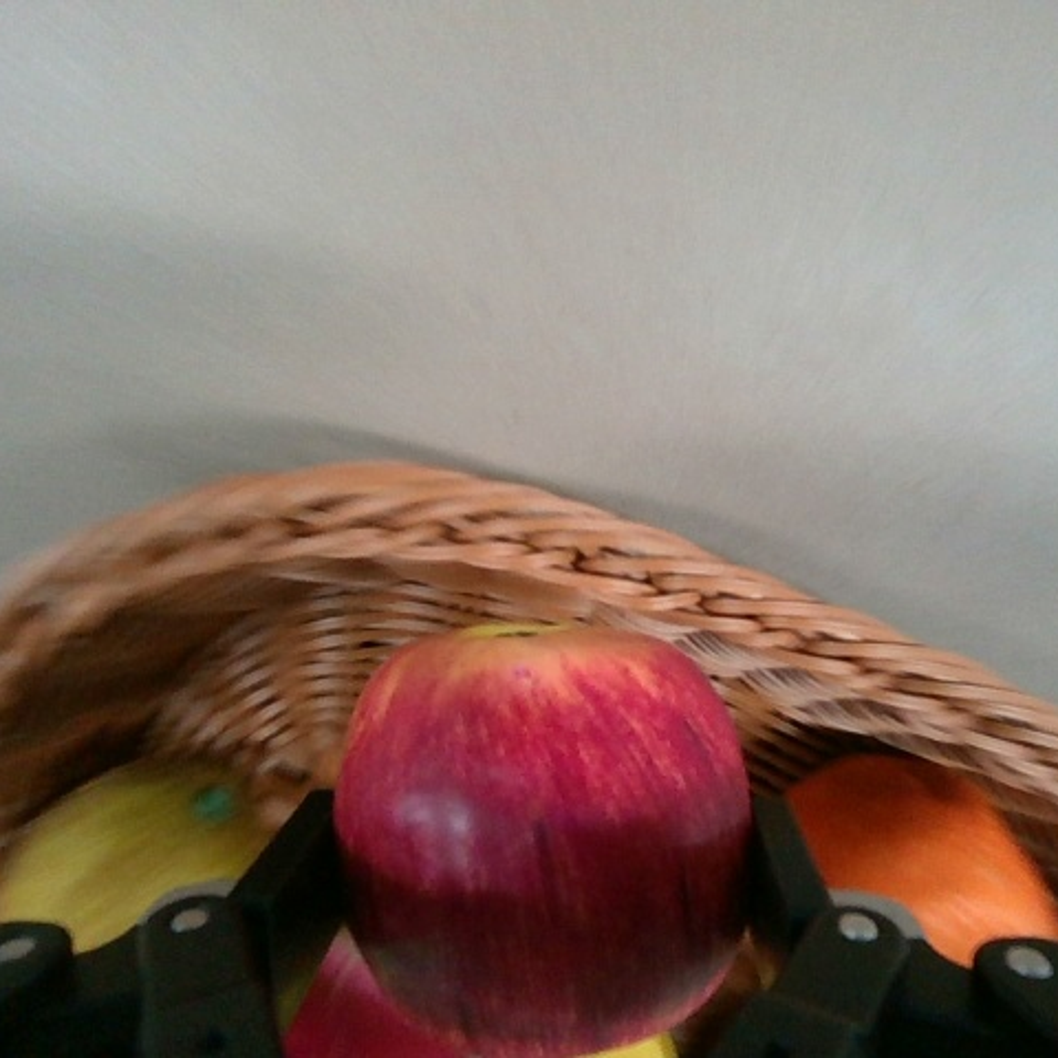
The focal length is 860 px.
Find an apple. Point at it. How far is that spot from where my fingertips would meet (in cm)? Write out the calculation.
Where the fingertips would meet: at (548, 861), depth ≈ 16.4 cm
Apple: at (543, 834), depth ≈ 11.7 cm
Ahead = object depth - fingertip depth = 11.7 - 16.4 = -4.7 cm
Right of the fingertips ≈ 0.2 cm
Down from the fingertips ≈ -2.2 cm
Straight-line distance = sqrt(ahead^2 + right^2 + down^2) = sqrt((-4.7)^2 + 0.2^2 + (-2.2)^2) = 5.2 cm
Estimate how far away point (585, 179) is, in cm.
21.1
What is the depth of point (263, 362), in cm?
21.7
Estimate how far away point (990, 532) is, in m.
0.242
